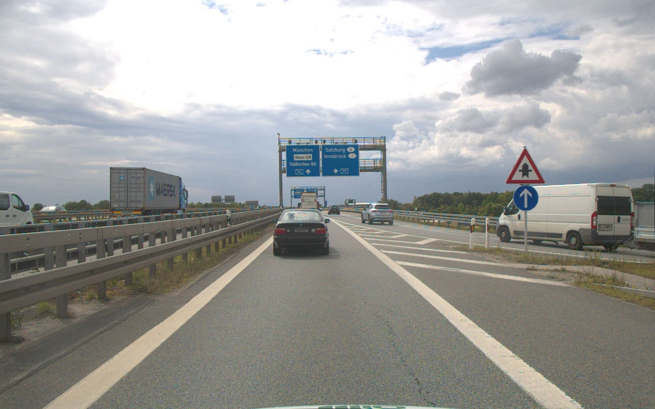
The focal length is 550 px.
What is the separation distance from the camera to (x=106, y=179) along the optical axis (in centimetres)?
3808

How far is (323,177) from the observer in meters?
76.4

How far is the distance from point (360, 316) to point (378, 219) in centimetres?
3406

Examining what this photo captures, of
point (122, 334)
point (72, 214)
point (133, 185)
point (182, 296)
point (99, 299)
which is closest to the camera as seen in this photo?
point (122, 334)

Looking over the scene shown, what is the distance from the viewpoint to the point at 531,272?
12896 millimetres

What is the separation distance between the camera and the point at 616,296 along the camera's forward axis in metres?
9.19

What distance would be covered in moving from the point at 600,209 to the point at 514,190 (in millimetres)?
5048

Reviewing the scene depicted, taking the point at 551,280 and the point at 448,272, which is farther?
the point at 448,272

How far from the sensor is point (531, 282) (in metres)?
10.8

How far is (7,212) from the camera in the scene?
839 inches

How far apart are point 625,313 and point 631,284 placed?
3421mm

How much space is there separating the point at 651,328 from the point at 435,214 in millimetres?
38406

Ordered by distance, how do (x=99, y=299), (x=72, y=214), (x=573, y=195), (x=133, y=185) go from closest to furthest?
(x=99, y=299) → (x=573, y=195) → (x=133, y=185) → (x=72, y=214)

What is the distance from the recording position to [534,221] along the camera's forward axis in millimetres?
22812

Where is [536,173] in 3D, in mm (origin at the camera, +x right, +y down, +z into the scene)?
(6077, -796, 16413)

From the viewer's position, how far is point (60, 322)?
7225 mm

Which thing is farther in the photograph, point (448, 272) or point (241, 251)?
point (241, 251)

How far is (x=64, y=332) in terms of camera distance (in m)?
6.67

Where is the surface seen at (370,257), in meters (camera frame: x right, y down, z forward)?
(1.12, 1.56, 16.14)

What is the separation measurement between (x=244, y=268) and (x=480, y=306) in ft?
22.1

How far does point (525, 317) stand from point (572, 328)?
0.75m

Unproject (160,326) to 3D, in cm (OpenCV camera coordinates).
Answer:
(-218, 152, 699)

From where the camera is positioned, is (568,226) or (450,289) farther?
(568,226)
